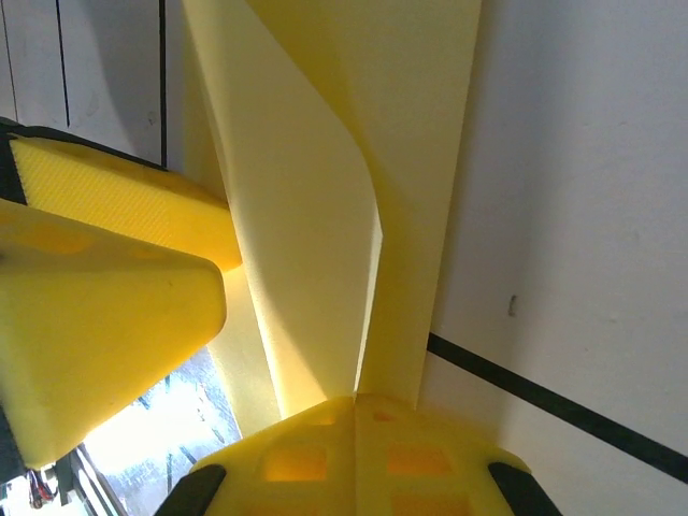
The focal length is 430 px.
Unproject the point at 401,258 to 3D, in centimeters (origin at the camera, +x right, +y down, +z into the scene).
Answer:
(1.2, -0.1, 8.5)

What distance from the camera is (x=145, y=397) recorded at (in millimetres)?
197

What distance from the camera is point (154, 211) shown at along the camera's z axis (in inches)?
4.51

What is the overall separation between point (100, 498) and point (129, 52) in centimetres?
28.7

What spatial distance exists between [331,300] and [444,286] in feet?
0.092

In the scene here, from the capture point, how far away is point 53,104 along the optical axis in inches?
8.52

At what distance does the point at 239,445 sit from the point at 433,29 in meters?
0.077

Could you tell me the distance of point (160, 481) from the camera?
0.202m

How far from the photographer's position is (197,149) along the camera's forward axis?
0.130 m

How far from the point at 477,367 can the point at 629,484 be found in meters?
0.027

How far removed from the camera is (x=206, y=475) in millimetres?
61

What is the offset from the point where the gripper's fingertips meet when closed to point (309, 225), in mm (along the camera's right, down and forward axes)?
(-10, -43, 4)

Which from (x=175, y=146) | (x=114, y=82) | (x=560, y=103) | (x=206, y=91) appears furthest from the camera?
(x=114, y=82)

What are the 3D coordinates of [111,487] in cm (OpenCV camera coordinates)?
(-14.7, 14.2, 26.6)

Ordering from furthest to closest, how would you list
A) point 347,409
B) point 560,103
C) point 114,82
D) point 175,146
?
point 114,82 → point 175,146 → point 347,409 → point 560,103

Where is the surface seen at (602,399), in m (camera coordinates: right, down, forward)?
(0.039, 0.021, 0.064)

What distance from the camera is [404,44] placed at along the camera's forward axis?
0.076 meters

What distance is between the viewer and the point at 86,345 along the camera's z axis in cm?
6.5

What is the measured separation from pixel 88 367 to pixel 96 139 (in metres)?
0.154

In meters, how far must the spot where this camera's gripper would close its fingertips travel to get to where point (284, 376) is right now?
0.027

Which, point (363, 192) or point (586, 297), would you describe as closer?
point (586, 297)

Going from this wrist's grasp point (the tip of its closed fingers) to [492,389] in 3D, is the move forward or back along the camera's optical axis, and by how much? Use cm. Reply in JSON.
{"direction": "back", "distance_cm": 1.7}

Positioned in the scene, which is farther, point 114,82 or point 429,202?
point 114,82

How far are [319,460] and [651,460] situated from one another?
49 mm

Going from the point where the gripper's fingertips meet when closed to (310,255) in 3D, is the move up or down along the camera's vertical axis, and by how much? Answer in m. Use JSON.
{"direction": "up", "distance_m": 0.036}

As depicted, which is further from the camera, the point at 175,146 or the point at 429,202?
the point at 175,146

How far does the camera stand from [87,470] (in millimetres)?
298
